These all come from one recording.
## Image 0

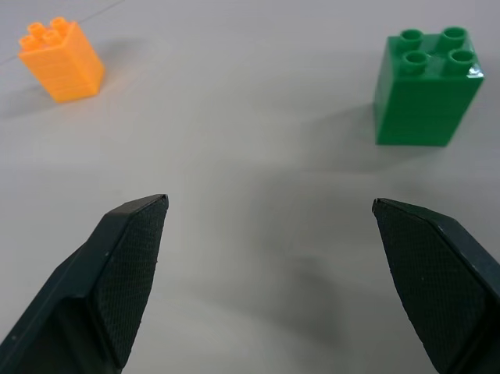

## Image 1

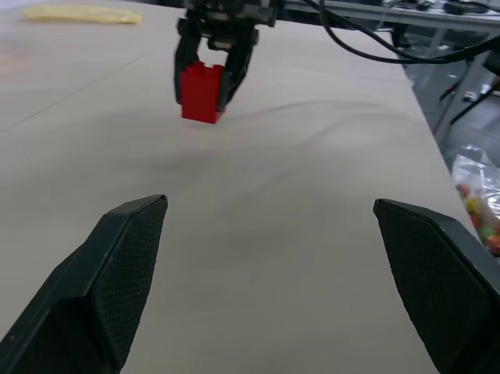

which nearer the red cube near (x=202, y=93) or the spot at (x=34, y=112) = red cube near (x=202, y=93)
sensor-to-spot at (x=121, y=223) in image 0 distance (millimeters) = 71
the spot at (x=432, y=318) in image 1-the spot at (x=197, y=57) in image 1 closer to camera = spot at (x=432, y=318) in image 1
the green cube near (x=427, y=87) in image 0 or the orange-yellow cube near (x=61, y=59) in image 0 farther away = orange-yellow cube
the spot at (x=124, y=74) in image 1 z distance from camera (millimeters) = 415
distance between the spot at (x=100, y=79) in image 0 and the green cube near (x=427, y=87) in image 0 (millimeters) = 210
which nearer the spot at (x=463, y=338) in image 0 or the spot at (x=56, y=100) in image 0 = spot at (x=463, y=338) in image 0
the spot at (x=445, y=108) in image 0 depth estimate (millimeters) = 125
